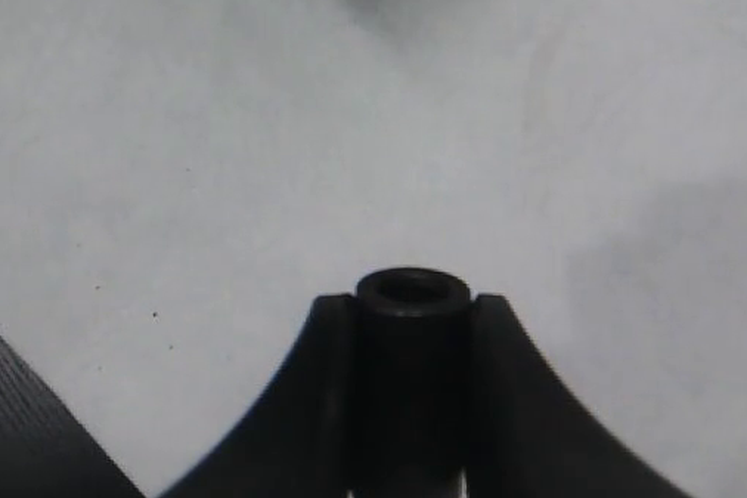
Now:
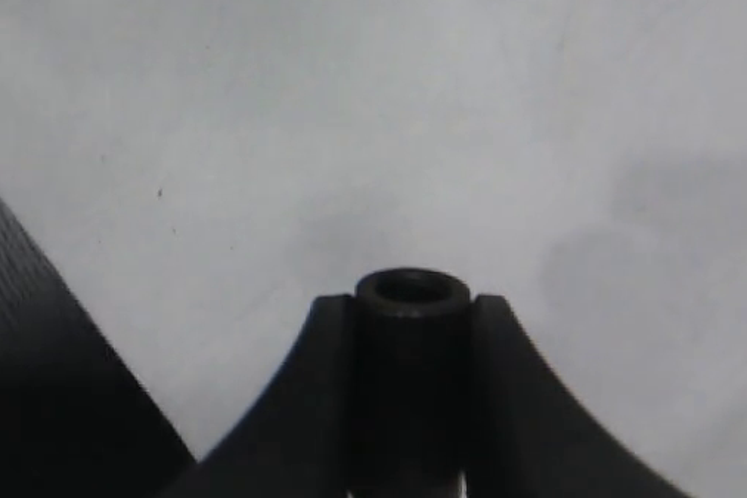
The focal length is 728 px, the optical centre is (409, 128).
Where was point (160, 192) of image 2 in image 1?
[161, 317]
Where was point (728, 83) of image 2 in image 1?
[687, 142]
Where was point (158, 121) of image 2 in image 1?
[153, 249]
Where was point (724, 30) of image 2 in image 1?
[675, 92]
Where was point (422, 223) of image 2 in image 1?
hidden
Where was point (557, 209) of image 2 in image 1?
[542, 283]
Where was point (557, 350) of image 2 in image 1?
hidden
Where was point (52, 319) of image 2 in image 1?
[69, 455]
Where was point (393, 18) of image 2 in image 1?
[363, 122]
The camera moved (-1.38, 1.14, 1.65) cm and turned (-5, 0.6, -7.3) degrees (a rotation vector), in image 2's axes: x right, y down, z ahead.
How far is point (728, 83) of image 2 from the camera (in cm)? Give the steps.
Match in image 1: (687, 142)
Lens distortion: small
Corrected for the turn = (687, 142) rotated by (5, -0.6, 7.3) degrees = (678, 113)
Parallax in x = 678 − 728 = -50 px
Pixels from centre = 678 − 409 = 269 px
Depth = (focal length × move right − pixels from centre × move ahead) ÷ parallax = (728 × (-1.38) − 269 × 1.65) ÷ (-50) = (-1004.64 − 443.85) ÷ (-50) = -1448.49 ÷ (-50) = 29.0 cm
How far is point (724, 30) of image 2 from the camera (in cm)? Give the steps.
Match in image 1: (675, 92)
Lens distortion: small
Corrected for the turn = (675, 92) rotated by (5, -0.6, 7.3) degrees = (674, 62)
Parallax in x = 674 − 724 = -50 px
Pixels from centre = 674 − 409 = 265 px
Depth = (focal length × move right − pixels from centre × move ahead) ÷ parallax = (728 × (-1.38) − 265 × 1.65) ÷ (-50) = (-1004.64 − 437.25) ÷ (-50) = -1441.89 ÷ (-50) = 28.8 cm
